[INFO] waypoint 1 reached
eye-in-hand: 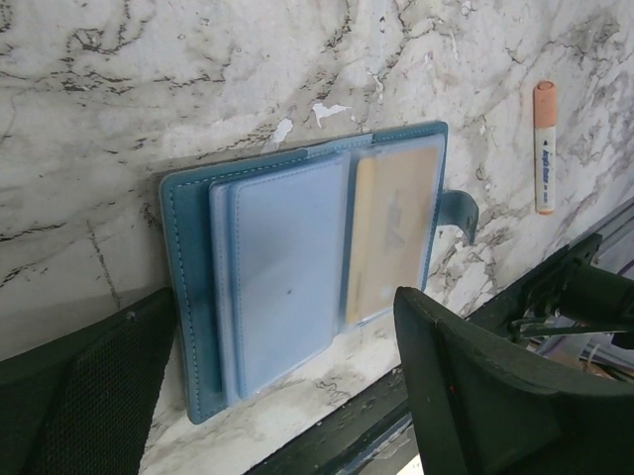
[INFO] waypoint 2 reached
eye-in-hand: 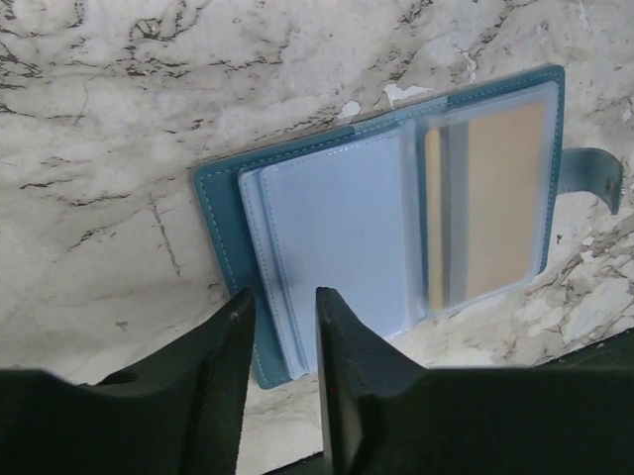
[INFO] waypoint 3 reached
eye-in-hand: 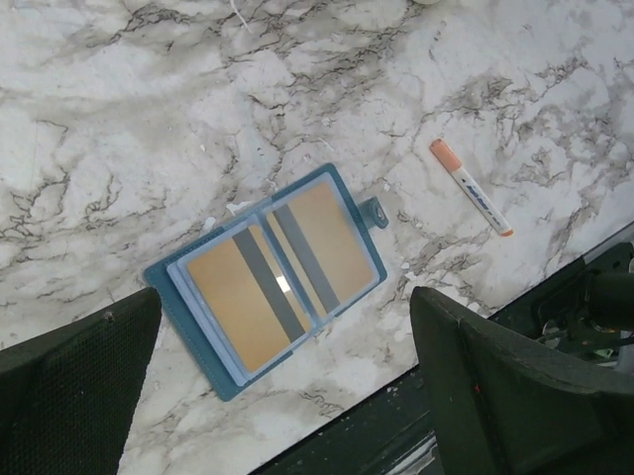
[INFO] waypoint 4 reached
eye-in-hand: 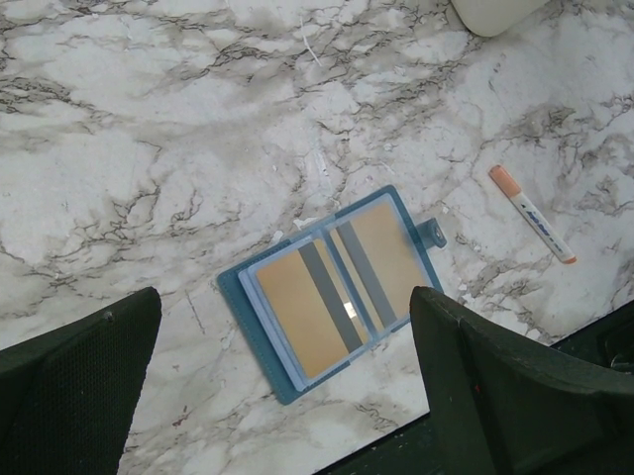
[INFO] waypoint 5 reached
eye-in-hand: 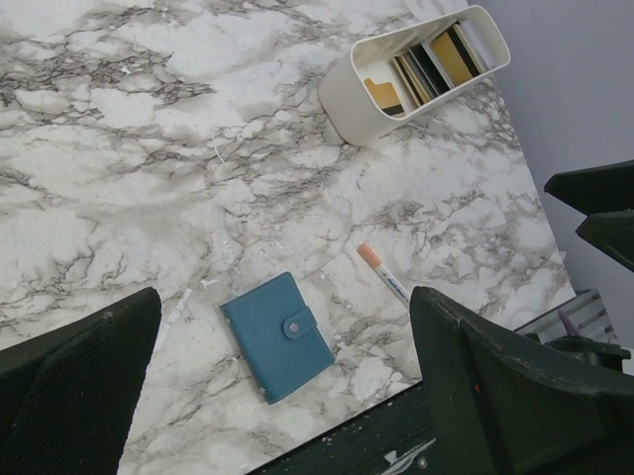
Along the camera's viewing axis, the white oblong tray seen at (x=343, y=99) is 500 mm out.
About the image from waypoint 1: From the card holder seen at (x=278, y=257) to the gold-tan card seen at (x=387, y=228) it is 68 mm.
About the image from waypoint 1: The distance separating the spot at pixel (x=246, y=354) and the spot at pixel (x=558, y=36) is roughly 281 mm.
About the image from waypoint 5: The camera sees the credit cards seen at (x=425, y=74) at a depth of 634 mm.
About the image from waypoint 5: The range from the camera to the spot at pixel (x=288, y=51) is 533 mm.
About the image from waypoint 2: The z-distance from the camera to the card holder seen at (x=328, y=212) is 157 mm.
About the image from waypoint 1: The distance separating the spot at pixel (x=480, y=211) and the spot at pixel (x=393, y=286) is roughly 105 mm.
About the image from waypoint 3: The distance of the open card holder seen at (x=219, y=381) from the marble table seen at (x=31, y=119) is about 192 mm.
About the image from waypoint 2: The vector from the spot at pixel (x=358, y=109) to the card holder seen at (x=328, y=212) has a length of 39 mm.
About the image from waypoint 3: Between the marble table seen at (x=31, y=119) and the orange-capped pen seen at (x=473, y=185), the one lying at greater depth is the orange-capped pen.
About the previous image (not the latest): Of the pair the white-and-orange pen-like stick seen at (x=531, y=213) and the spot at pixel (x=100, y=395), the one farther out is the white-and-orange pen-like stick seen at (x=531, y=213).
